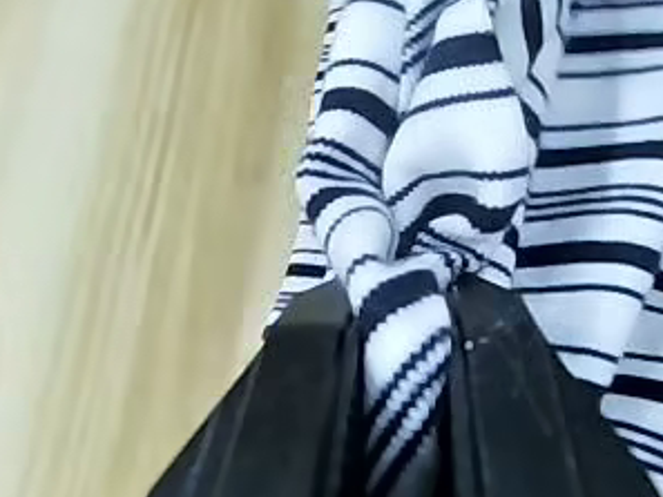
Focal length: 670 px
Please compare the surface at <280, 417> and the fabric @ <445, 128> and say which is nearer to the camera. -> The surface at <280, 417>
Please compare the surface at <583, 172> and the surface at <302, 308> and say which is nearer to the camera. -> The surface at <302, 308>
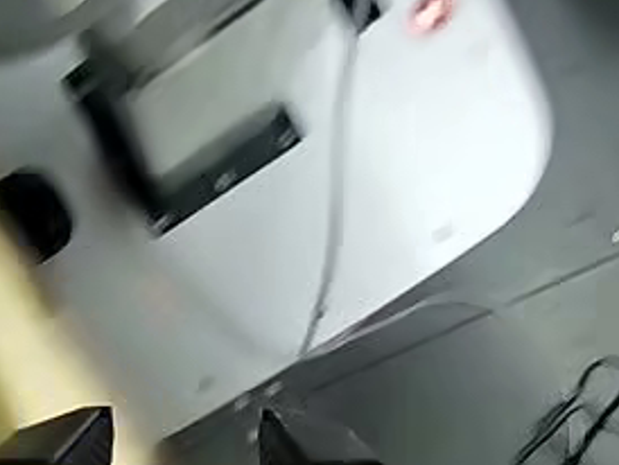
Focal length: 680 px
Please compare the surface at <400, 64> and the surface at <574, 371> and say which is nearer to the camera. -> The surface at <400, 64>
